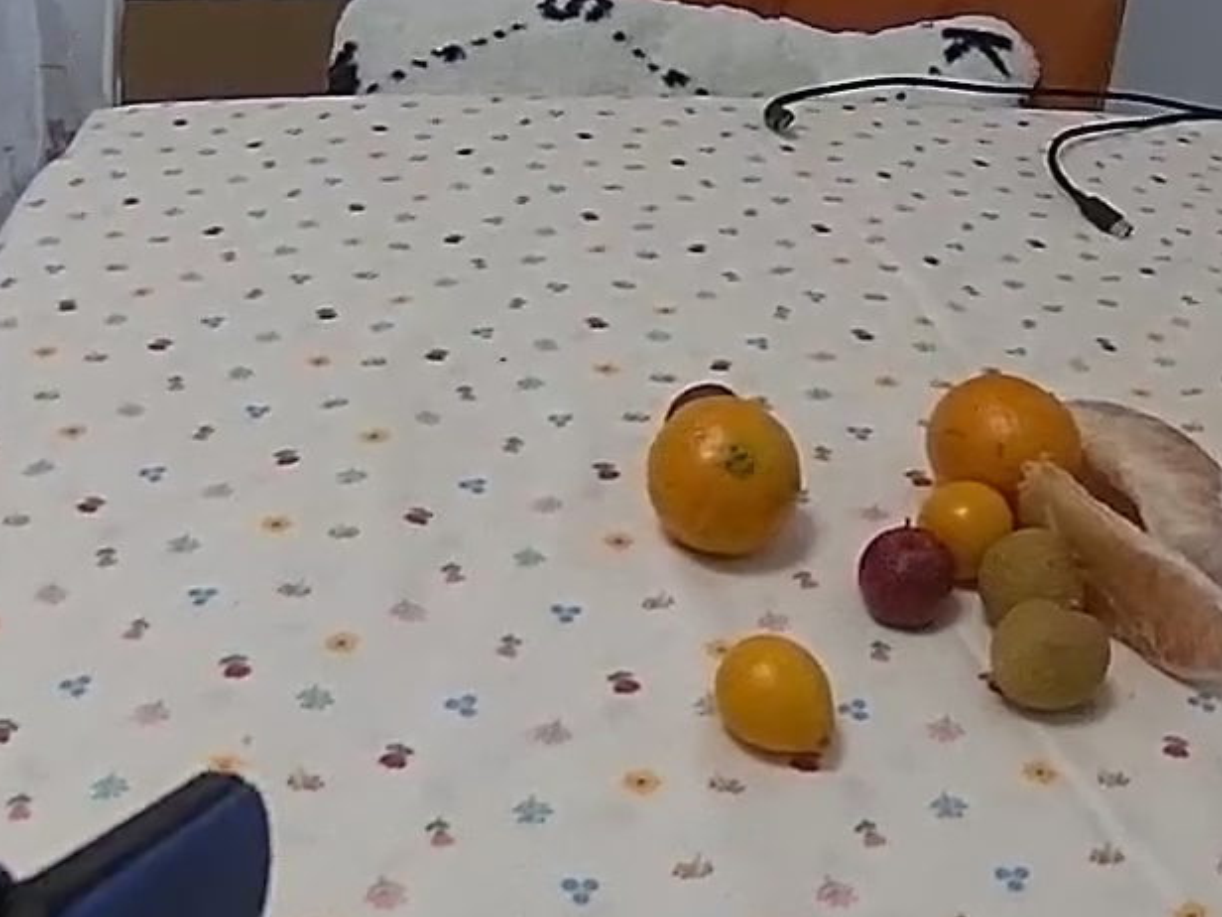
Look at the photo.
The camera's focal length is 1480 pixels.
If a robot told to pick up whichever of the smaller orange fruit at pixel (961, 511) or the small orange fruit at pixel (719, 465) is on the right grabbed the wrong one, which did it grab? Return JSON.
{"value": "the small orange fruit"}
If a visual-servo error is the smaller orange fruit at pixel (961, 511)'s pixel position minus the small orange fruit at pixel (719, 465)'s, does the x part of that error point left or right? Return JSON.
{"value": "right"}
